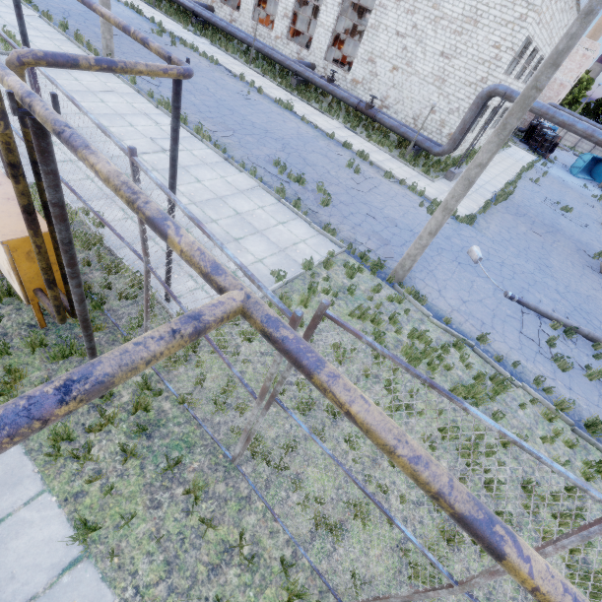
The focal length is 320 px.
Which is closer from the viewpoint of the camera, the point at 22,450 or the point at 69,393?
the point at 69,393

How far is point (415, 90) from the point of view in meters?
23.3

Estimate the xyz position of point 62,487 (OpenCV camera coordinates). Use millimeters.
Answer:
(-3274, 2553, 4352)

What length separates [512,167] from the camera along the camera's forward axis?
3040 cm

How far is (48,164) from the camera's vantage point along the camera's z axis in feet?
8.12

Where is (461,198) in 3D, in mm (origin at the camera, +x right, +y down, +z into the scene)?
(4232, -2708, 8289)

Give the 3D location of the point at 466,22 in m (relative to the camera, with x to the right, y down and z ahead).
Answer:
(10.64, -17.95, 20.09)

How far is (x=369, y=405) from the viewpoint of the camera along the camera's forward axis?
4.41ft

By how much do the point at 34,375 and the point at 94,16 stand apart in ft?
85.1

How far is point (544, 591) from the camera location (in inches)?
43.2

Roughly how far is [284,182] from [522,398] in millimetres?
10801

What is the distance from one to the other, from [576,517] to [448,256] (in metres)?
9.05

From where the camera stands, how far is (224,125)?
1456 centimetres

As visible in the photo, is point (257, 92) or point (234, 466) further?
point (257, 92)

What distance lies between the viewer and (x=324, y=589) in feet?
14.8

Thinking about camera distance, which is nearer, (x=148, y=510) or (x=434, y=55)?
(x=148, y=510)

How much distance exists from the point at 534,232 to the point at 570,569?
59.7 feet

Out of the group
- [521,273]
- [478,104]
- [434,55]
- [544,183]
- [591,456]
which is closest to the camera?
[591,456]

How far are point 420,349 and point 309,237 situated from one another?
493 centimetres

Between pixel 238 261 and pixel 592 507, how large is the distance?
9443 millimetres

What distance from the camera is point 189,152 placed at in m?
11.9

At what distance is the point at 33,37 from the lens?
1447cm

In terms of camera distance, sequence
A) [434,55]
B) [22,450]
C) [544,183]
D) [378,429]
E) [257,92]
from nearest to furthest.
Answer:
[378,429]
[22,450]
[257,92]
[434,55]
[544,183]
